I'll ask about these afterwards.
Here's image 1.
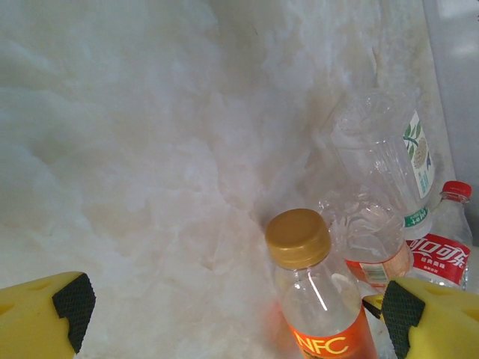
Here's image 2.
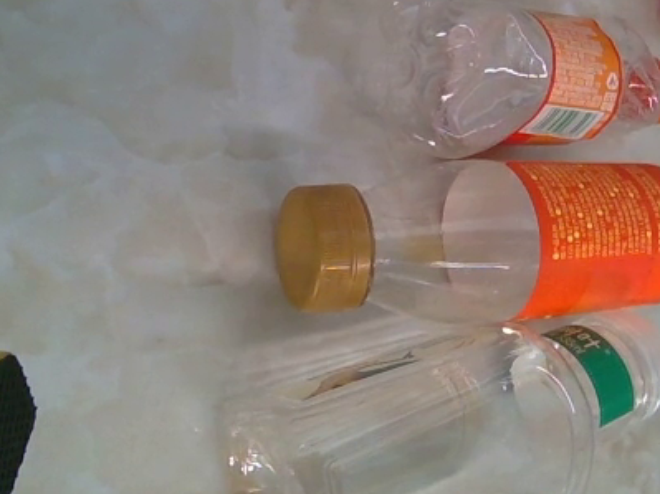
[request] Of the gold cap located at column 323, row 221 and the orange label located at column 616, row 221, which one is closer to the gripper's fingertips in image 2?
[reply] gold cap
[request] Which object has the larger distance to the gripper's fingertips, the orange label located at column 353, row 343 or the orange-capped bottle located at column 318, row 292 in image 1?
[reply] orange label
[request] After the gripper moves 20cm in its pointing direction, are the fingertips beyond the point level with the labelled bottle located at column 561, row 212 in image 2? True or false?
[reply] True
